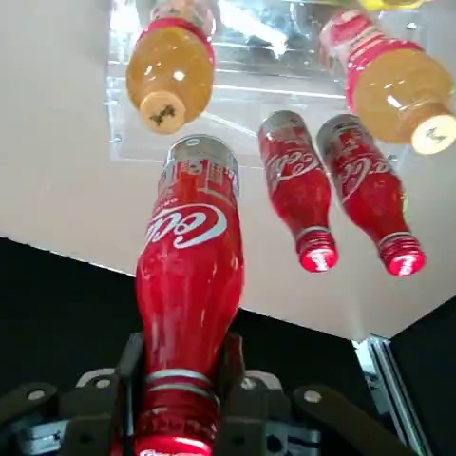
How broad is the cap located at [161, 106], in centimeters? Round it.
~3cm
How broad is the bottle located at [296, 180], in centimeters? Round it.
~5cm
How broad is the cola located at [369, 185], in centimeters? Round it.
~5cm
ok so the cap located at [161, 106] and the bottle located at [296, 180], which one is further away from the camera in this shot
The bottle
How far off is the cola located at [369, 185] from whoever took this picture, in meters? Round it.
~0.30m
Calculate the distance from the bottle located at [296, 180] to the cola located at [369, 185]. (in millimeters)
~60mm
